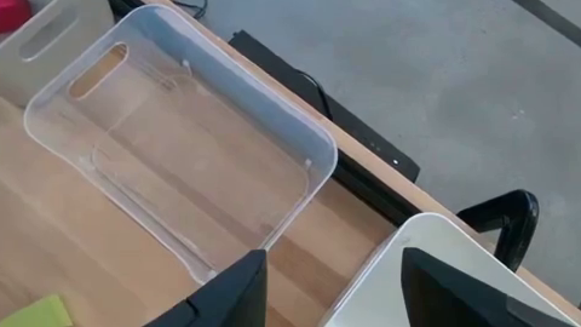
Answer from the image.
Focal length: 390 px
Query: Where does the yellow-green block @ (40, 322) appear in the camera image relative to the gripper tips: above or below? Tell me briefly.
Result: In the camera image, the yellow-green block @ (40, 322) is below the gripper tips.
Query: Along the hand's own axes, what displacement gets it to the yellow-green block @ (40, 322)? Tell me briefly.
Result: Roughly 214mm to the left, 142mm down and 152mm forward.
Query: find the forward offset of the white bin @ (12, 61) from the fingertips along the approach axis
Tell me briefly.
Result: 218mm along the approach axis.
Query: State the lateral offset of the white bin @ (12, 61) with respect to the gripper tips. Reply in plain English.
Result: 232mm to the left to line up with the white bin @ (12, 61).
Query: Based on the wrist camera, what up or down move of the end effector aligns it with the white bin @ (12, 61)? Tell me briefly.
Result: Jog 48mm up.
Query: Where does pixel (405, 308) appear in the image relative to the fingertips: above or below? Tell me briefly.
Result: In the image, pixel (405, 308) is below the fingertips.
